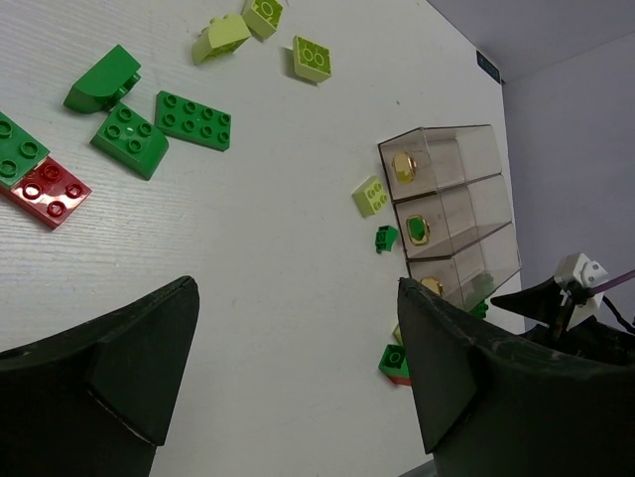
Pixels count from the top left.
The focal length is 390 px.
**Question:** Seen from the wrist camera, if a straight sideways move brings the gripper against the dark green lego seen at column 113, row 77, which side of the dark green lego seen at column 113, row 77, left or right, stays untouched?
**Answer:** left

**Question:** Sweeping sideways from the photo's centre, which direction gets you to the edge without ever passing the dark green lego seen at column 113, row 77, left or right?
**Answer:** right

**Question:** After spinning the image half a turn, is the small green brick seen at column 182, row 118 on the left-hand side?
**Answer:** no

